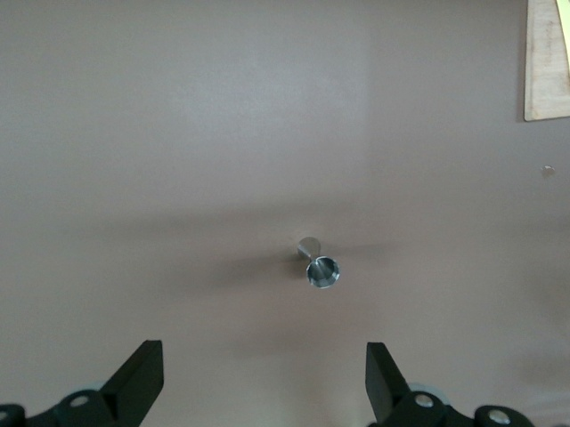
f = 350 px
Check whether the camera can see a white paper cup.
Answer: no
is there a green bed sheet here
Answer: no
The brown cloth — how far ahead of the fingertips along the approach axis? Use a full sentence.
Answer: This photo doesn't show any brown cloth.
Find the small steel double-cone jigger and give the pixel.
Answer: (318, 265)
